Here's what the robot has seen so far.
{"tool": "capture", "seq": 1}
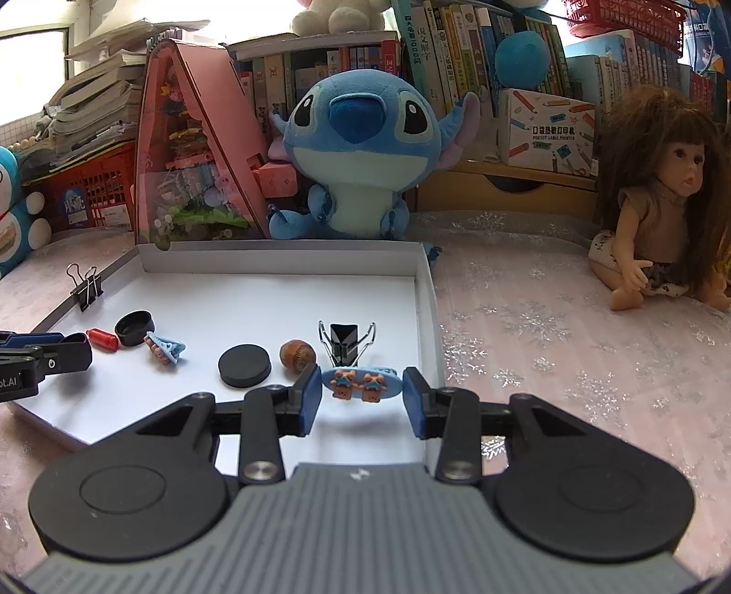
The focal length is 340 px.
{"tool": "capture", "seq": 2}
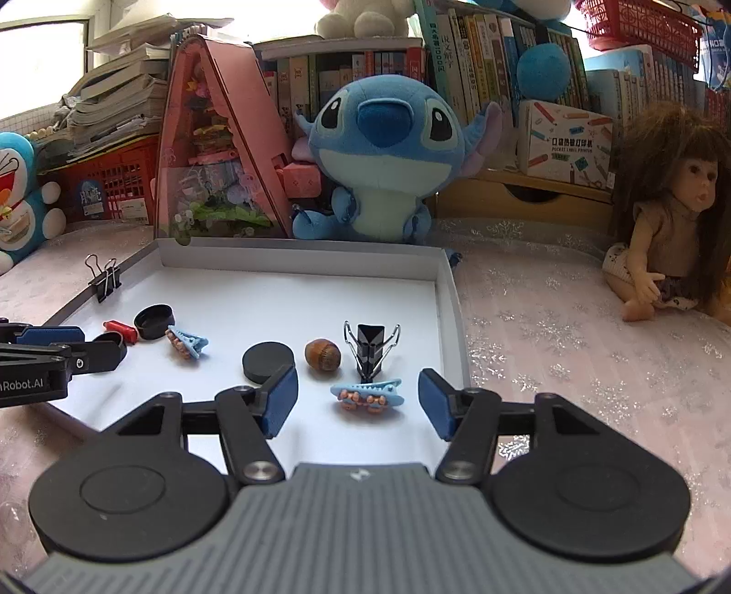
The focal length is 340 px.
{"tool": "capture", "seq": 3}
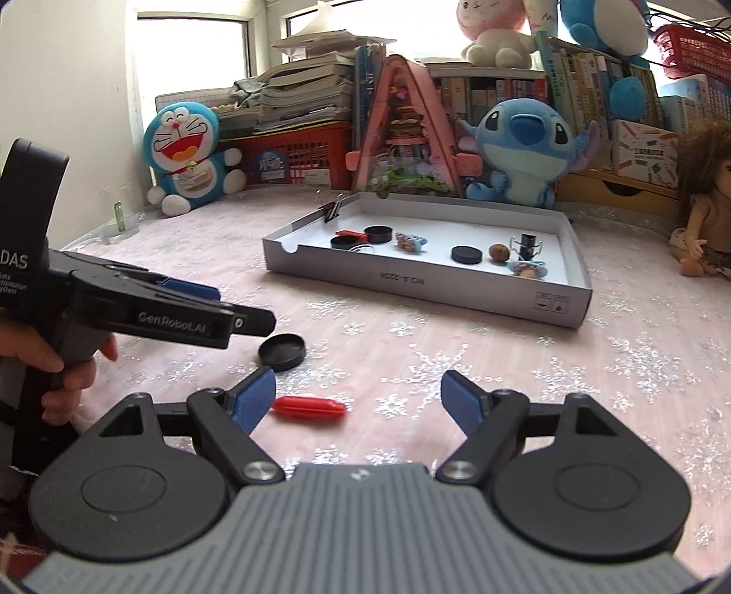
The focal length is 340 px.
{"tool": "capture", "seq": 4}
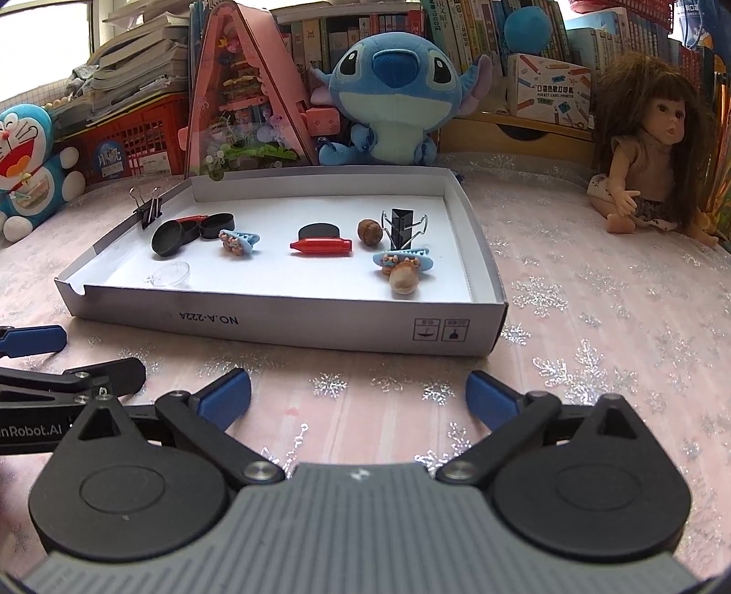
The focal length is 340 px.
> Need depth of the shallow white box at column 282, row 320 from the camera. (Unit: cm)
16.5 centimetres
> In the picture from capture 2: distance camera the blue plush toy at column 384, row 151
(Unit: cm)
26.8 centimetres
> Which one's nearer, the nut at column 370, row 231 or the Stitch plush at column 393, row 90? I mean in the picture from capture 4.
the nut
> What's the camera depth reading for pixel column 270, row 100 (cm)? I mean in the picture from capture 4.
32.5 centimetres
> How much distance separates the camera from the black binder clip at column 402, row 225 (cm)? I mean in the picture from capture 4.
23.2 centimetres
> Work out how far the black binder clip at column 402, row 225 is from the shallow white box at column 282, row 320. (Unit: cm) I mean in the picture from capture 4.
11.2 centimetres
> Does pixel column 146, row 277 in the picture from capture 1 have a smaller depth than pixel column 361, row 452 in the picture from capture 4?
no
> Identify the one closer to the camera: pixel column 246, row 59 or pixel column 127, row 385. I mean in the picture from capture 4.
pixel column 127, row 385
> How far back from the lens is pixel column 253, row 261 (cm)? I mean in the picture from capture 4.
24.8 centimetres
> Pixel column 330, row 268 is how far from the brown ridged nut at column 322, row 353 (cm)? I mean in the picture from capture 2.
12.1 centimetres
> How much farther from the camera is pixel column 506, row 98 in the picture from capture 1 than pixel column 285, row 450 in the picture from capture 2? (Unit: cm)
17.4 centimetres
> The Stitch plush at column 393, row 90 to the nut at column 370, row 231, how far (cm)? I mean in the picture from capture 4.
16.6 centimetres
